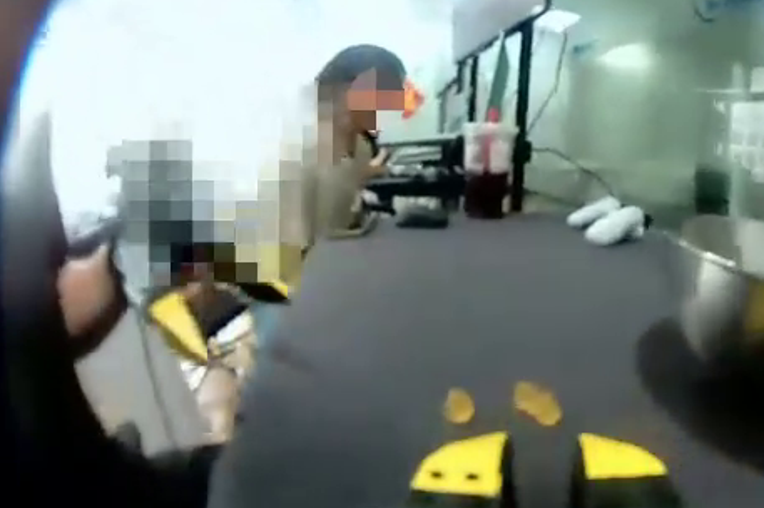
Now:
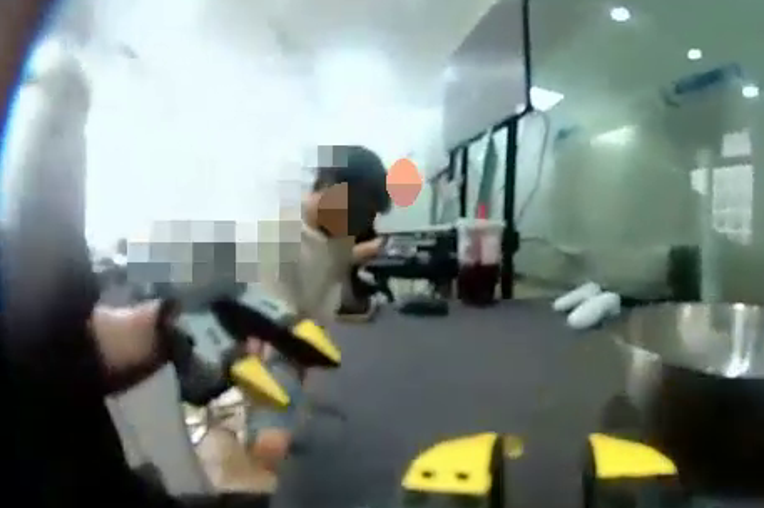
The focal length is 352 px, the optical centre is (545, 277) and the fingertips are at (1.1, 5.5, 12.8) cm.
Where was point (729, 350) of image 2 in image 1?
out of view
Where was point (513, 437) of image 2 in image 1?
[535, 381]
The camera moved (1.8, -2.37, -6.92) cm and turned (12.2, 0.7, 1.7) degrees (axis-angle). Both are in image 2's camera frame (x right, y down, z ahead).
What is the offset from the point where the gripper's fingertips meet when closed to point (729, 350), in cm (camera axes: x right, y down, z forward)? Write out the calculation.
Match in image 1: out of view, so can't triangulate
Depth ≈ 28.2 cm
Right of the camera ≈ 16.6 cm
Down from the camera ≈ 6.5 cm
From the fingertips = (right, down, depth) − fingertips = (16.6, 6.5, 28.2) − (1.1, 5.5, 12.8) = (15.5, 1.0, 15.4) cm
Is that point where the fingertips would close? no
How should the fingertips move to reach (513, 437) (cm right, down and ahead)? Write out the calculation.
Match in image 1: (535, 381)
Lens distortion: too large to triangulate
Depth ≈ 24.7 cm
Right of the camera ≈ -2.4 cm
Down from the camera ≈ 12.1 cm
From the fingertips = (right, down, depth) − fingertips = (-2.4, 12.1, 24.7) − (1.1, 5.5, 12.8) = (-3.5, 6.6, 11.9) cm
Is that point where the fingertips would close? no
